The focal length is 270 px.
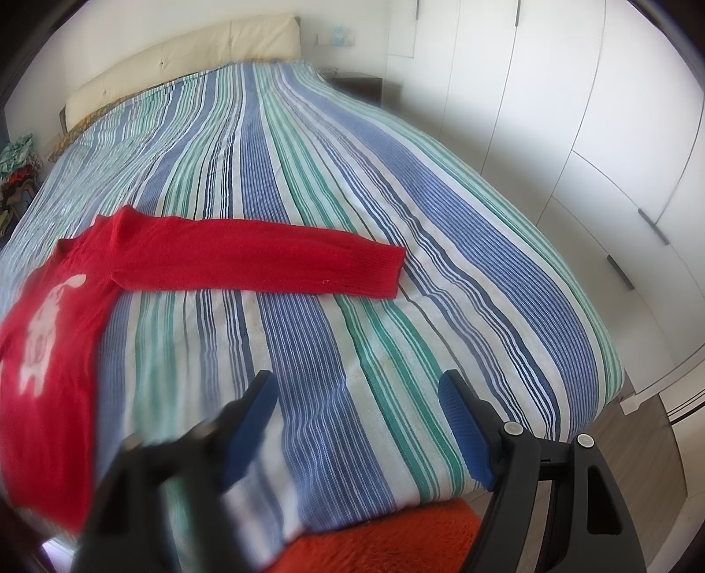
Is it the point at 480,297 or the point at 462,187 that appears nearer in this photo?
the point at 480,297

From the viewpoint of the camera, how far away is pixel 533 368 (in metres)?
0.163

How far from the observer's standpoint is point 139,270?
24.1 centimetres

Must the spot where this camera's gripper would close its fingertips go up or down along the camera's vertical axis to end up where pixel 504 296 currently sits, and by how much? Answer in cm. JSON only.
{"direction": "up", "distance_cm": 4.0}

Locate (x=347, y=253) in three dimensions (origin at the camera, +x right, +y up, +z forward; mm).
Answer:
(-7, 45, 256)

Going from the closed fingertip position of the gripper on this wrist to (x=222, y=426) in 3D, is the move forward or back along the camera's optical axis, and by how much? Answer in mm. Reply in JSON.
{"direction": "back", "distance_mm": 61}

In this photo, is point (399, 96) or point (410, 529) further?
point (399, 96)

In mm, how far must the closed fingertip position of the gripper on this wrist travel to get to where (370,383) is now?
50

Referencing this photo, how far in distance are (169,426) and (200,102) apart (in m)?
1.305

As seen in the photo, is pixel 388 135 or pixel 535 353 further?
pixel 388 135

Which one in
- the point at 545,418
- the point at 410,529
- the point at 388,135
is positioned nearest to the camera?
the point at 410,529

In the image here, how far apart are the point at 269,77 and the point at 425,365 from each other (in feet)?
4.644

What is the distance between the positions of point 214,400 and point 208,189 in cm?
32.4

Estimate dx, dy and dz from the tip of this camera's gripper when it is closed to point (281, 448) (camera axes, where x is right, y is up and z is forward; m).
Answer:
(-0.048, -0.057, 0.020)

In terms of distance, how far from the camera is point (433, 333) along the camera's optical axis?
195 millimetres

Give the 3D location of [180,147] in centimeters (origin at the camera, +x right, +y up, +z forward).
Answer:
(-42.6, 37.2, 48.1)

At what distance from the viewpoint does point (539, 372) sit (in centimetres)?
16.0

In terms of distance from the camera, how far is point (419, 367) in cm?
17.7

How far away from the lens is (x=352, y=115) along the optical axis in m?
0.492

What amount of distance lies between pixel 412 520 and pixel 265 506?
0.087 m

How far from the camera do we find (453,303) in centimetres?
21.4

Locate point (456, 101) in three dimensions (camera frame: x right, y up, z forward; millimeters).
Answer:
(493, 969, 994)

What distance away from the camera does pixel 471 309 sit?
0.674ft

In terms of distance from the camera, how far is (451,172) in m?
0.314

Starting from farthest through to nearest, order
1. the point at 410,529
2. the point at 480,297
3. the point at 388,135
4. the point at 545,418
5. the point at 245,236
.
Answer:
the point at 388,135, the point at 245,236, the point at 480,297, the point at 545,418, the point at 410,529

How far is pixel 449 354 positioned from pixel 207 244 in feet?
0.849

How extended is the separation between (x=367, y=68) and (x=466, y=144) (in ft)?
3.341
